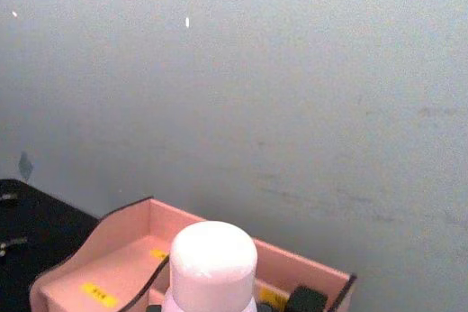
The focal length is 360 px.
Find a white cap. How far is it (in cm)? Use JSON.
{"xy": [214, 255], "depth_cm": 12.3}
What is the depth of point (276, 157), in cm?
45.3
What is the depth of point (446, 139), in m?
0.340
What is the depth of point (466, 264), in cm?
36.2
